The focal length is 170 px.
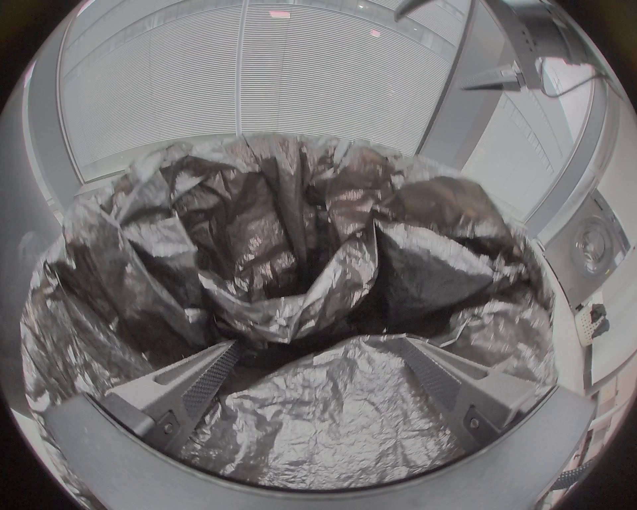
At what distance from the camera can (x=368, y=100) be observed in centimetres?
44.3

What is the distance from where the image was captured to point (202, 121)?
0.395m

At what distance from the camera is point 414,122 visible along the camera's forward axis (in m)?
0.498

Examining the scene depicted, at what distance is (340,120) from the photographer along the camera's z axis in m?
0.494

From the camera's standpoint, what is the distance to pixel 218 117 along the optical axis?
1.325ft
